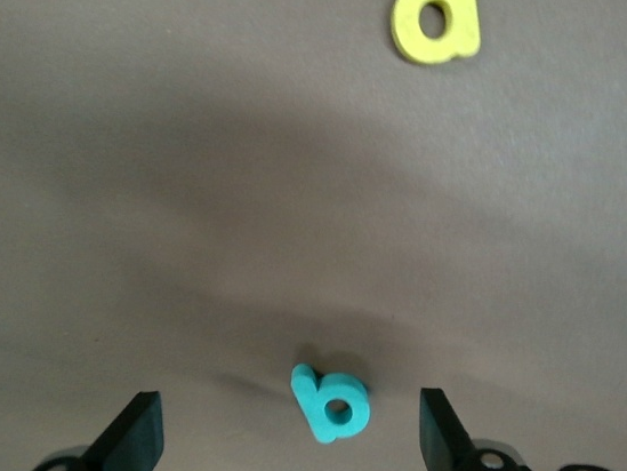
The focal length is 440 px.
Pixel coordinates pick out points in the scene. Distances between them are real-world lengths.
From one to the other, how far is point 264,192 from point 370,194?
0.120ft

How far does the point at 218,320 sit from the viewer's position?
167 millimetres

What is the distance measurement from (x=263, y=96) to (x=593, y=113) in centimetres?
10.8

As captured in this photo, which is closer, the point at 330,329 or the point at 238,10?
the point at 238,10

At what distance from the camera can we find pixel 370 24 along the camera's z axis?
0.452 ft

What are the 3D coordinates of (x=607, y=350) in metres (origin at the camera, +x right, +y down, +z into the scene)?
(0.110, 0.043, 0.164)

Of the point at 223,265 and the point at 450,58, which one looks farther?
the point at 223,265

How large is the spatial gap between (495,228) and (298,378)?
9.0cm

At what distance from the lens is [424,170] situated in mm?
149

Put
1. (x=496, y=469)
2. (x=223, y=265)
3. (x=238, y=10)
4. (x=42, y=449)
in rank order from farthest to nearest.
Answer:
(x=42, y=449) → (x=223, y=265) → (x=238, y=10) → (x=496, y=469)

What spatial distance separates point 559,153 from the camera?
146mm

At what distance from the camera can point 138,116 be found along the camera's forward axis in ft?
0.487

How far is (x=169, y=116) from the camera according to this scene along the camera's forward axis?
148 millimetres

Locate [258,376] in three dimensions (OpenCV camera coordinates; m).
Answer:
(-0.021, 0.055, 0.173)

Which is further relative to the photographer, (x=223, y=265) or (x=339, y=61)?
(x=223, y=265)

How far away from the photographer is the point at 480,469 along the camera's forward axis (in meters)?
0.101

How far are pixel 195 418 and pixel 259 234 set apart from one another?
0.270 feet

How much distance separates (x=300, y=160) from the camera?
0.492ft

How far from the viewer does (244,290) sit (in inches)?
6.44

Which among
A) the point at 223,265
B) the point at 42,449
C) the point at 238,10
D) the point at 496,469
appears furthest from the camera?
the point at 42,449

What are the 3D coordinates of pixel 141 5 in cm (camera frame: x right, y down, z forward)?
(-5.5, -7.3, 13.9)

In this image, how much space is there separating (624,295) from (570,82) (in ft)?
0.260

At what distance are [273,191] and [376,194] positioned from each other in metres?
0.035
